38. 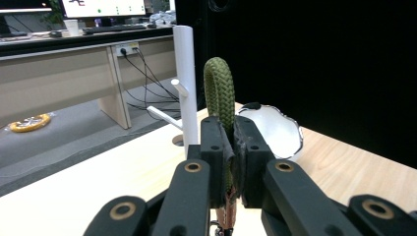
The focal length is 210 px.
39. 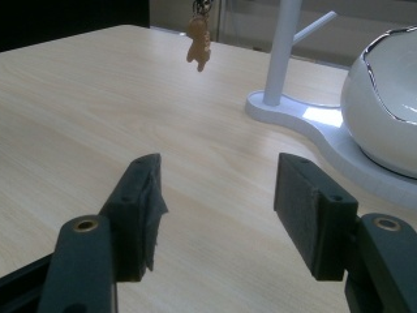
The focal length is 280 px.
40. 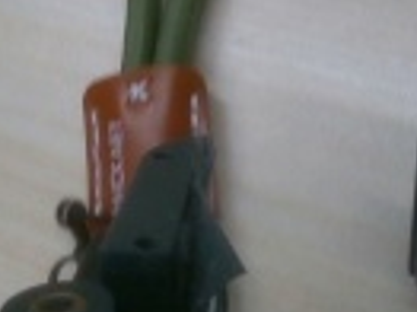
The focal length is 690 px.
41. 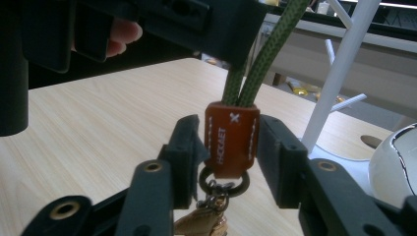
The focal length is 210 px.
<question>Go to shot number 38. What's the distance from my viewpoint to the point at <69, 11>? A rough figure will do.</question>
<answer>5 ft.</answer>
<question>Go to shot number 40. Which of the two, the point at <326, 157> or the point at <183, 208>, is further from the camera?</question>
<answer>The point at <326, 157>.</answer>
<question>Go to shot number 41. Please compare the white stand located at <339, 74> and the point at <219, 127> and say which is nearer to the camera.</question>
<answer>The point at <219, 127>.</answer>
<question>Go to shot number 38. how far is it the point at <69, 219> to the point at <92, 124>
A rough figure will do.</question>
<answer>6 ft.</answer>
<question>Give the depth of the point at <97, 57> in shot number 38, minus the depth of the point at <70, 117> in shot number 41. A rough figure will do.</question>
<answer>3 ft.</answer>
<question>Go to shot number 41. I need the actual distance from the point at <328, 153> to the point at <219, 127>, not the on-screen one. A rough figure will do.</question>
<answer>1 ft.</answer>
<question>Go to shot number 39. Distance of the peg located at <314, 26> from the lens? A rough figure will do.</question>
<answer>1 ft.</answer>
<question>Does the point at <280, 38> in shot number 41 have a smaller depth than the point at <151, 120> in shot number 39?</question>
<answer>Yes.</answer>
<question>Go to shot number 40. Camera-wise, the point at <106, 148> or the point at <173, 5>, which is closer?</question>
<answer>The point at <106, 148>.</answer>
